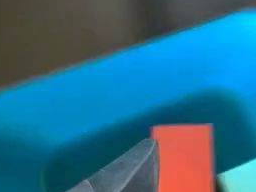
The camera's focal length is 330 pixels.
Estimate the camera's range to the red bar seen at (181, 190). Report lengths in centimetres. 13.6 centimetres
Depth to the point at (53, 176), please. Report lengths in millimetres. 162 millimetres
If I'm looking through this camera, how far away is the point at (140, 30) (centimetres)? 18.0 centimetres
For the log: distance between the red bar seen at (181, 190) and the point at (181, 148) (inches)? 0.7 inches
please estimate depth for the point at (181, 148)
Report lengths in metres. 0.140 metres
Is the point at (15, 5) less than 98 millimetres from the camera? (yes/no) no
